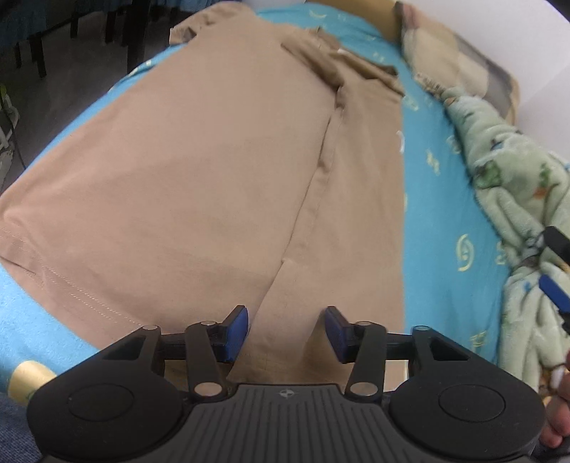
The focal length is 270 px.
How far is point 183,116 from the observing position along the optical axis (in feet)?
0.724

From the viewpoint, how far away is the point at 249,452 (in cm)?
4.0

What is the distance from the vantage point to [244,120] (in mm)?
243

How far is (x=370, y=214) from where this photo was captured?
10.12 inches

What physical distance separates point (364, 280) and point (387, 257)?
0.146ft

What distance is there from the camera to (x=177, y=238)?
0.580 ft

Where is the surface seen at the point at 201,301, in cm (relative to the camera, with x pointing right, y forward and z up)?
(-5.8, 16.7, -3.5)

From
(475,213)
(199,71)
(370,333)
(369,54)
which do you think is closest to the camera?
(370,333)

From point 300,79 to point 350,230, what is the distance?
0.227 meters

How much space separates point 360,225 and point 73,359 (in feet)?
0.856

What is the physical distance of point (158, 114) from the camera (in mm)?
213

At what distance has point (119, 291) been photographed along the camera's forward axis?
0.481 feet

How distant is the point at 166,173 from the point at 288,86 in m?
0.201

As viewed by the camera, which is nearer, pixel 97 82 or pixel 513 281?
pixel 513 281

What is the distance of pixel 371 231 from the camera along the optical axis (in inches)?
9.73

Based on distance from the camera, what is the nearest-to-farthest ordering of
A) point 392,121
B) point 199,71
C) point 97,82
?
1. point 199,71
2. point 392,121
3. point 97,82

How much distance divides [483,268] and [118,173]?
0.538 m

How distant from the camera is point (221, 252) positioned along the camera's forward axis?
18.5 centimetres

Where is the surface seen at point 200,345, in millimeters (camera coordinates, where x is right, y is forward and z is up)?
(-30, 83, -33)

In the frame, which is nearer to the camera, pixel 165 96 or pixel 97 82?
pixel 165 96

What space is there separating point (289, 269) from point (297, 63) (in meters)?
0.313

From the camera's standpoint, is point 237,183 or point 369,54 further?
point 369,54

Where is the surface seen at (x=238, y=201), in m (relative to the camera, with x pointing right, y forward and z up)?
(-0.040, 0.207, 0.037)
